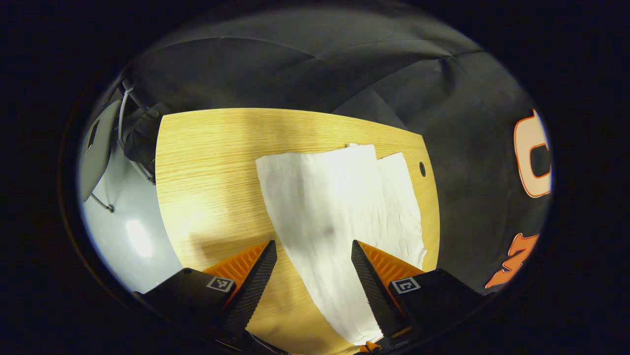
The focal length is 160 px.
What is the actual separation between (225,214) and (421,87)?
0.666 metres

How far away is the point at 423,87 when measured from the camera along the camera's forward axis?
1.181ft

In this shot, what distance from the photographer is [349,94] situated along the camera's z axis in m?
0.505

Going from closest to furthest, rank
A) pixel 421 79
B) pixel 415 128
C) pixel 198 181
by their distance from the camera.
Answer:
pixel 198 181
pixel 421 79
pixel 415 128

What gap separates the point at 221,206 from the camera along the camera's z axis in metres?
0.148

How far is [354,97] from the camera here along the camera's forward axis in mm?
512

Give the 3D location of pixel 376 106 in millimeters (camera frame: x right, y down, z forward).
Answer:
(240, -329, 519)

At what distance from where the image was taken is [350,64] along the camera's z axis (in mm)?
360

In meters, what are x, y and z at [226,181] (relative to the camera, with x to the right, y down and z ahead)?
(-0.099, 0.001, 0.156)

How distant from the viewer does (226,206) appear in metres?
0.151

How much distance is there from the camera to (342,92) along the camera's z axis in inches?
19.63

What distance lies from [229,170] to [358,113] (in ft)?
1.916

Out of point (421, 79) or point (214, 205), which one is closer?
point (214, 205)

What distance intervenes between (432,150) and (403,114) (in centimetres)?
19.4

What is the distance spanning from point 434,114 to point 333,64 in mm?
399

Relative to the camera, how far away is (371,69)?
367 mm

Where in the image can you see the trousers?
[339, 212]
